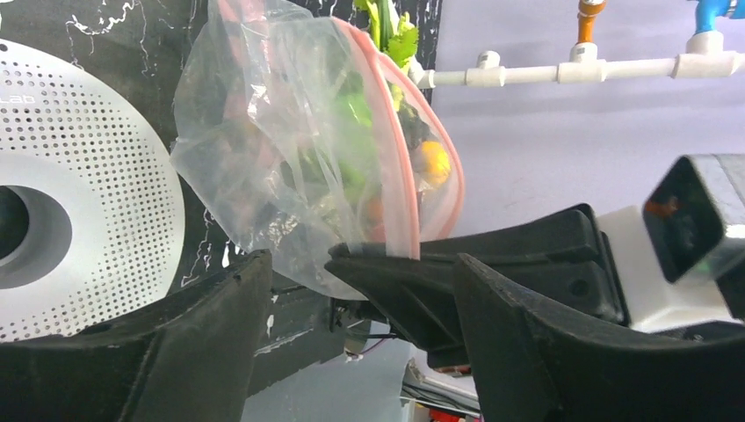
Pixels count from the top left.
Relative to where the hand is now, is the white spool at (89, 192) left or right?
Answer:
left
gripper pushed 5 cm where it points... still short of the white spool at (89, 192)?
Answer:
yes
